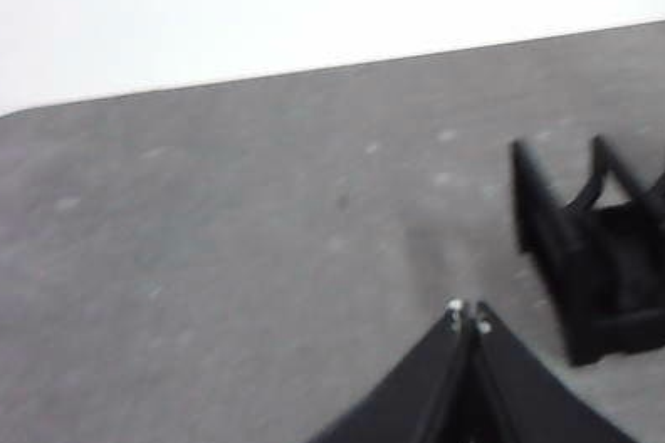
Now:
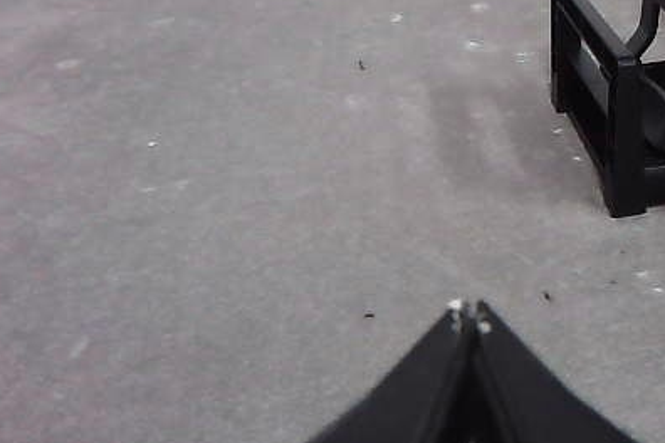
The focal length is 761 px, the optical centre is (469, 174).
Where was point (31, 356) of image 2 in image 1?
out of view
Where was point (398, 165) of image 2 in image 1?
[381, 313]
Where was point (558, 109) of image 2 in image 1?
[522, 251]
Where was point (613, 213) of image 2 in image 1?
[573, 362]
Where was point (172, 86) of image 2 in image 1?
[169, 227]
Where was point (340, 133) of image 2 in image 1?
[327, 278]
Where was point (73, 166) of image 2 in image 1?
[83, 319]
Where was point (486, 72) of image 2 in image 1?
[456, 210]
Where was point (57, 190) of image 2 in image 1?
[72, 345]
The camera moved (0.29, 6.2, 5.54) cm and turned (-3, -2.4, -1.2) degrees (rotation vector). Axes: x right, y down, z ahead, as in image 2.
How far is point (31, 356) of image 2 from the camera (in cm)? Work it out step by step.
Match in image 1: out of view, so can't triangulate
Depth ≈ 29.8 cm
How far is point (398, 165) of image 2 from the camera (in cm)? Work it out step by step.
Match in image 1: (381, 313)
Lens distortion: small
With the camera's turn undone = (381, 313) rotated by (3, 2.4, 1.2) degrees = (411, 270)
Disparity in y = 270 - 165 = 105 px
Pixels from centre = 270 - 174 = 96 px
Depth = (focal length × move down - pixels from centre × move ahead) / disparity = (761 × 6.2 - 96 × 5.54) / 105 = (4718.2 - 531.84) / 105 = 4186.36 / 105 = 39.9 cm
